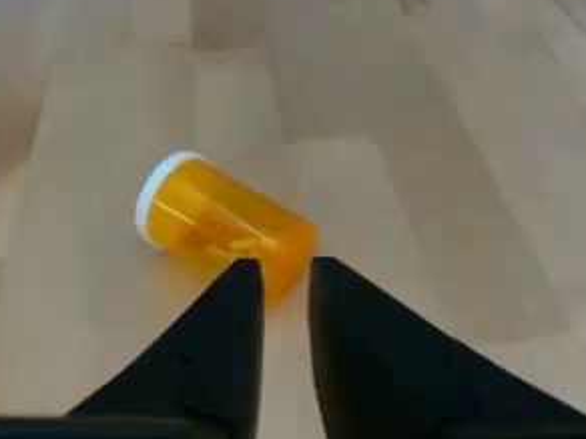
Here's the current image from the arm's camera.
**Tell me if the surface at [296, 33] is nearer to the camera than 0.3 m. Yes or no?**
No

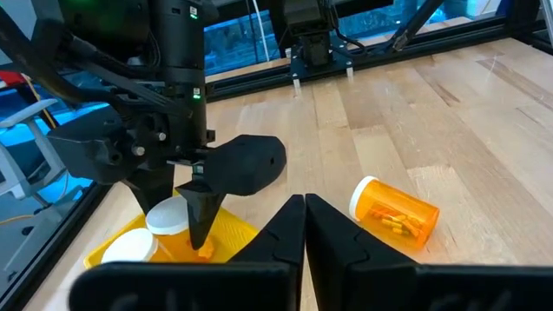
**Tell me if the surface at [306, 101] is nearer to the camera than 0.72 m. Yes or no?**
Yes

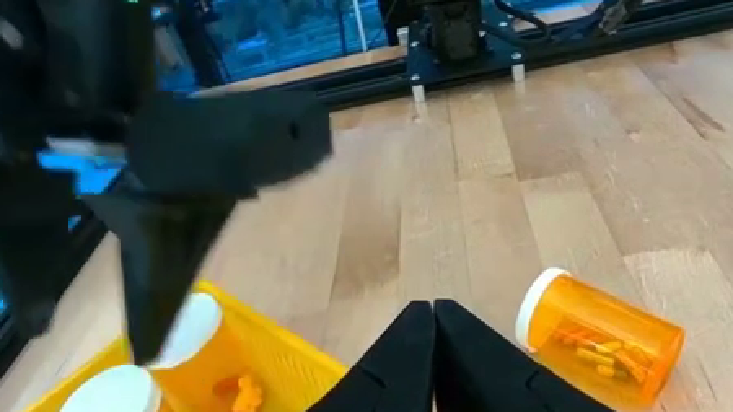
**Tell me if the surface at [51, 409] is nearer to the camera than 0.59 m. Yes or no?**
Yes

